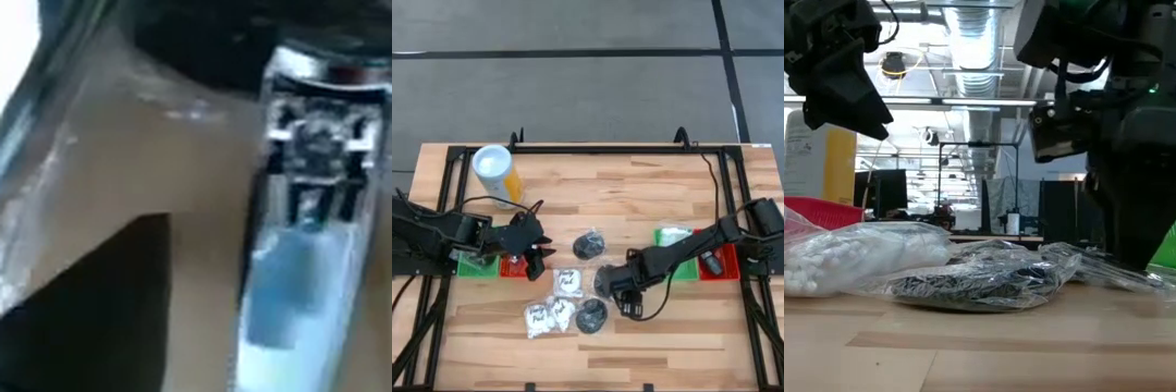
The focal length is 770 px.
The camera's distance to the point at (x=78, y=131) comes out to 85 mm.
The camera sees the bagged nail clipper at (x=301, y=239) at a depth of 78 mm.
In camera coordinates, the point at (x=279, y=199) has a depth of 76 mm.
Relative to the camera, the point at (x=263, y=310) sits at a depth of 81 mm.
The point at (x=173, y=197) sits 88 mm from the camera.
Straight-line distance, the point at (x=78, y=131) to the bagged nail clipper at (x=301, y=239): 27 mm.
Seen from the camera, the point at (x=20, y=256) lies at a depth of 93 mm.
